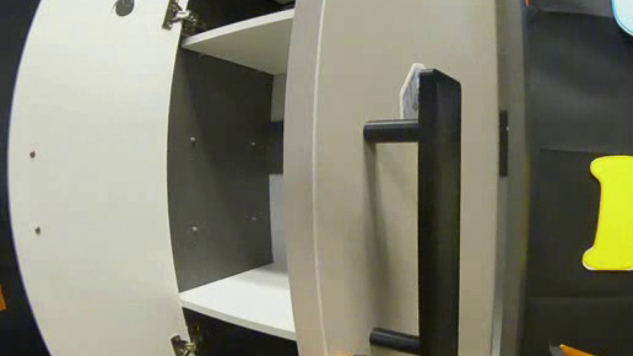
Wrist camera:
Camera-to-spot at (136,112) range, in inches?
20.8 inches
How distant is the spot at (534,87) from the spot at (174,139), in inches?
29.7 inches
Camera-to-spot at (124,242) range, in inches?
20.0 inches
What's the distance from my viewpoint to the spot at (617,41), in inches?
26.1 inches
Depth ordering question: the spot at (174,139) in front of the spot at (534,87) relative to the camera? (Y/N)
Y
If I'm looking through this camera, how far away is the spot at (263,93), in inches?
30.7 inches
